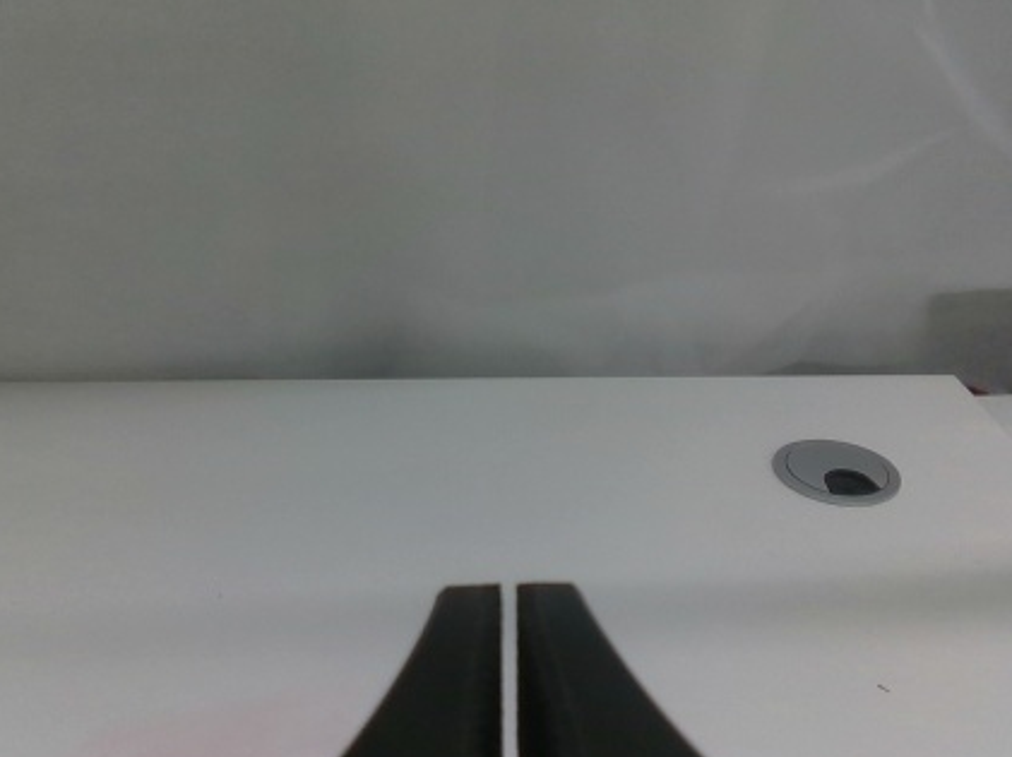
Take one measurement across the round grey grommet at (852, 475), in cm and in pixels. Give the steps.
Physical size ≈ 5.7 cm
Opposite edges: (774, 462), (900, 483)
Size in the image = sqrt((900 - 774)^2 + (483 - 462)^2) = 128 px
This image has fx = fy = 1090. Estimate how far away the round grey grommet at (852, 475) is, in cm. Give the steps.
Depth = focal length * physical size / size in the image = 1090 * 5.7 / 128 = 48.5 cm
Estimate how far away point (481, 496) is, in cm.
49.0
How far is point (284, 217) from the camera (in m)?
0.567
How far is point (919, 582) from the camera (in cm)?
44.0
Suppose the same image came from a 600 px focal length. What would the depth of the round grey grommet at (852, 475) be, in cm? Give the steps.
Depth = focal length * physical size / size in the image = 600 * 5.7 / 128 = 26.7 cm
